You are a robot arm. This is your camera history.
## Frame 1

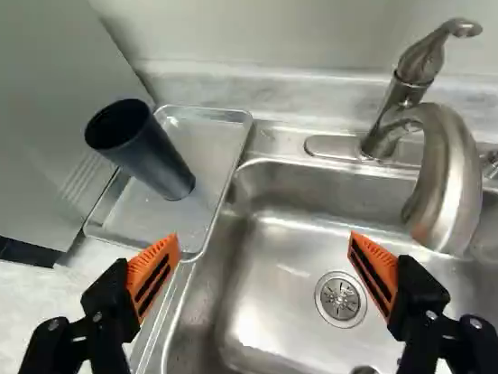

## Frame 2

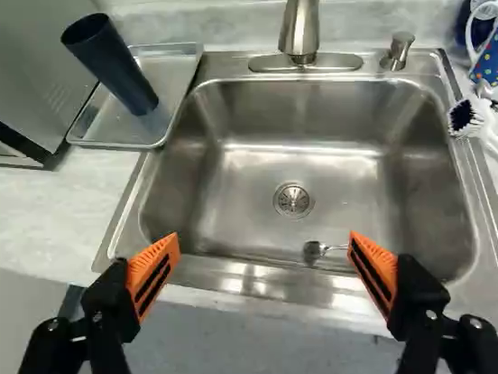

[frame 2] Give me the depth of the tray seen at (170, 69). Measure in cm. Approximately 56.1 cm
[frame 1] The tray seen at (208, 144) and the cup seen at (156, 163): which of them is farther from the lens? The tray
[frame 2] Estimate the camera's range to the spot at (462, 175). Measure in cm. Approximately 32.9 cm
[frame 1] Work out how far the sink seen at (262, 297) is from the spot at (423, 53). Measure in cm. Approximately 51.7 cm
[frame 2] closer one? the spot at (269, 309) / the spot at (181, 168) The spot at (269, 309)
